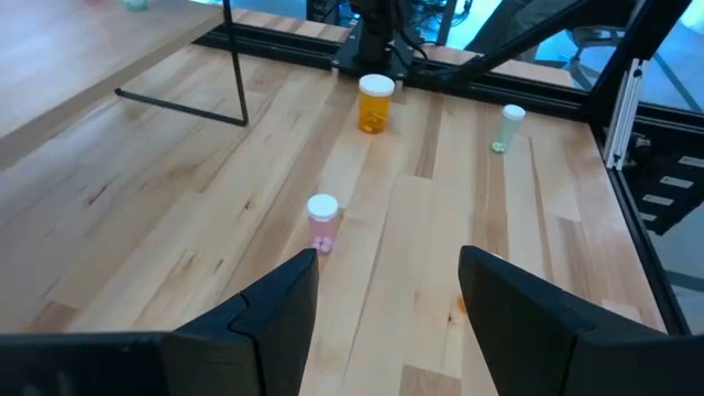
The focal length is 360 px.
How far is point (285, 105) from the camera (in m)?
0.523
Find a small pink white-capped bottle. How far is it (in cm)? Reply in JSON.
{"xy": [321, 205], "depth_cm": 31.1}
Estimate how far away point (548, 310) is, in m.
0.065
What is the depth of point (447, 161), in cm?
46.7
